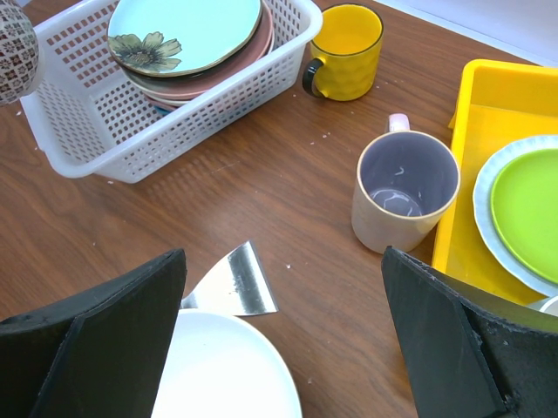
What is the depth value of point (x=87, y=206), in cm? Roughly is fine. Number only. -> 46
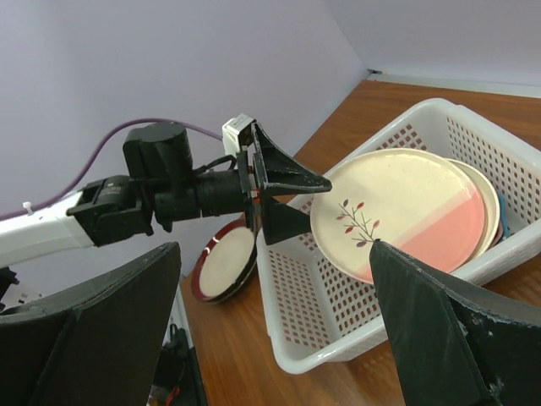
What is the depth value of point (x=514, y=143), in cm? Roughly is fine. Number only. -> 34
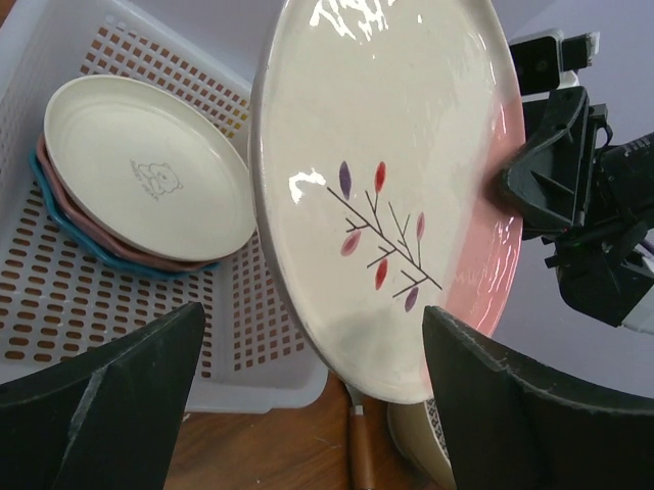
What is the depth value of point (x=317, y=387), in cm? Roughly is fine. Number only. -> 31
